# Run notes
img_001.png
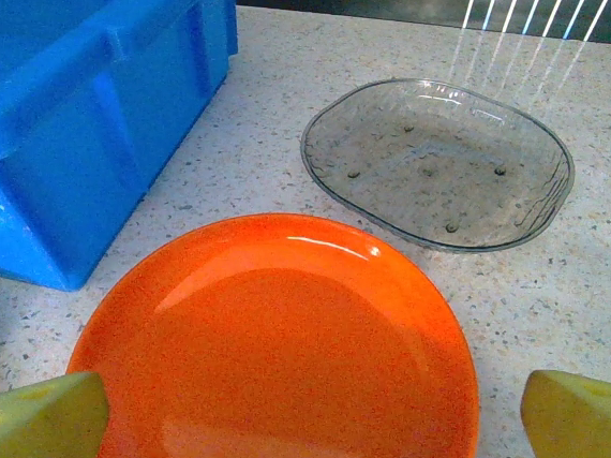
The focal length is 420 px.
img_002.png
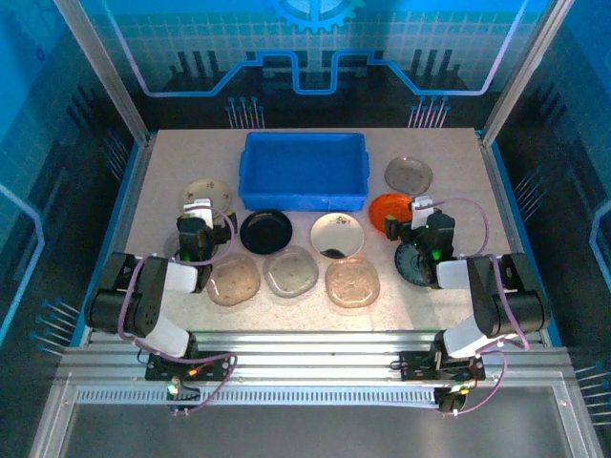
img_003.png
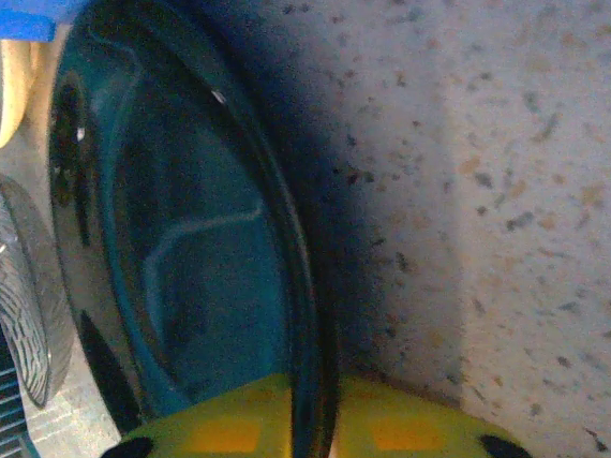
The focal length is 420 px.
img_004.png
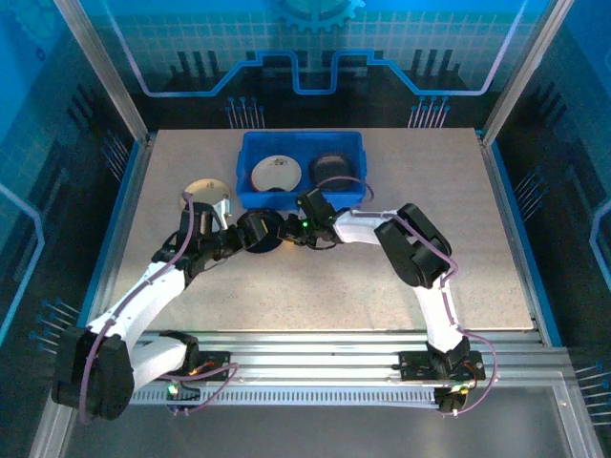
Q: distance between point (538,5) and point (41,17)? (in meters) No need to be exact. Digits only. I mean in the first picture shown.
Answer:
0.42
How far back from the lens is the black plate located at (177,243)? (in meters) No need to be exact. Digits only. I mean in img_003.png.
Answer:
0.12
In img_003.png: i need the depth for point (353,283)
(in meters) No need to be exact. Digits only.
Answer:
0.09
